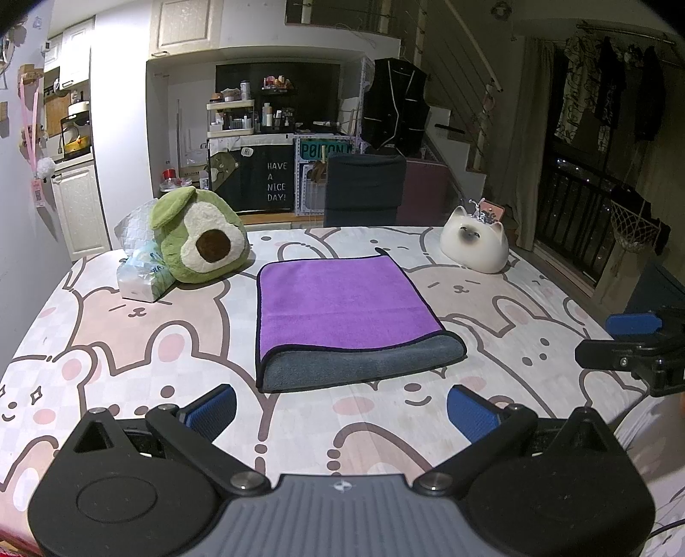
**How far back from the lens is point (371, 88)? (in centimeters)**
172.2

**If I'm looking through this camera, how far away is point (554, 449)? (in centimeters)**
6.4

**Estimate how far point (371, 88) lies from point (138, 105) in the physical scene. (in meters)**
1.532

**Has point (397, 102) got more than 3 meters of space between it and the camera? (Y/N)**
N

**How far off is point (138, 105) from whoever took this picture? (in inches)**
55.5

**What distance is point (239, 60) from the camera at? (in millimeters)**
1719

